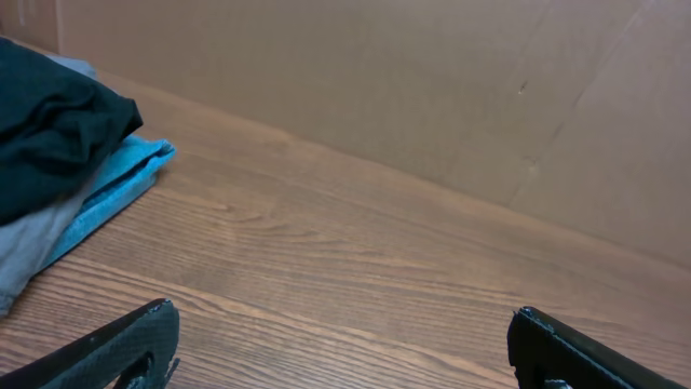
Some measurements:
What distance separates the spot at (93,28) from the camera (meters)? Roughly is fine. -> The spot at (93,28) has a depth from the camera of 0.53 meters.
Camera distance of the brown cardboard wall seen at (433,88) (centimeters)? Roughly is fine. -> The brown cardboard wall seen at (433,88) sits 57 centimeters from the camera.
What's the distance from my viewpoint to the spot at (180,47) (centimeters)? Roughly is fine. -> The depth of the spot at (180,47) is 54 centimeters.
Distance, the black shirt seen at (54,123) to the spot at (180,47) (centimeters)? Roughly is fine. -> The estimated distance from the spot at (180,47) to the black shirt seen at (54,123) is 36 centimeters.
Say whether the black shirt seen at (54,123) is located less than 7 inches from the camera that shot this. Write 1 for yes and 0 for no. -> 0
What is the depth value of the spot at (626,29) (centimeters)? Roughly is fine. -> In camera coordinates, the spot at (626,29) has a depth of 52 centimeters.
